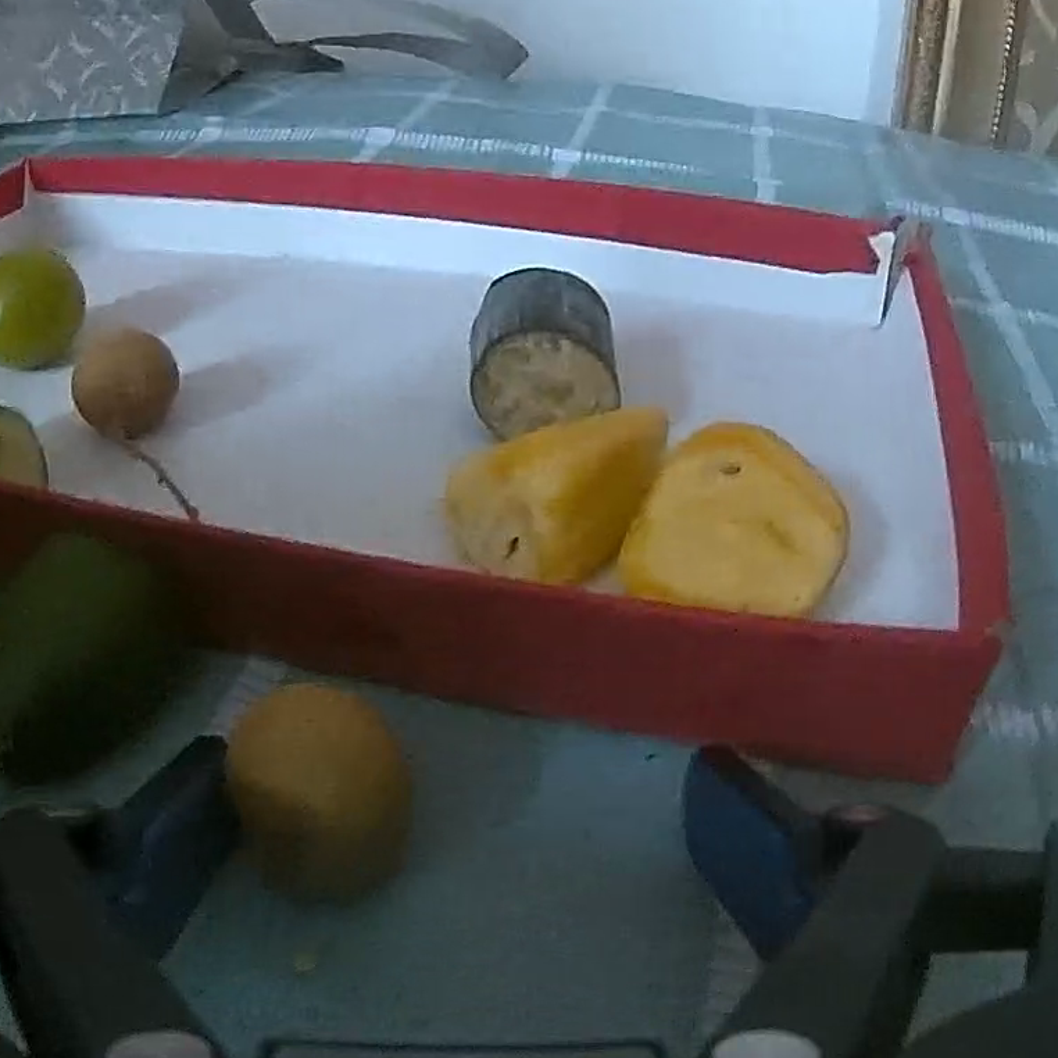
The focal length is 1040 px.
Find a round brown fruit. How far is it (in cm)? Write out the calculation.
Pixel: (127, 378)
Edge pixels: (88, 422), (166, 344)
Size in pixels = √((166 - 88)² + (422 - 344)²) = 110 px
Actual size ≈ 2.7 cm
Distance = focal length · actual size / size in pixels = 1040 · 2.7 / 110 = 25.5 cm
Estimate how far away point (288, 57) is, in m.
0.622
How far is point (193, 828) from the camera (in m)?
0.117
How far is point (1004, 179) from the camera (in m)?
0.488
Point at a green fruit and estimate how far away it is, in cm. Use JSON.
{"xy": [25, 303], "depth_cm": 26.8}
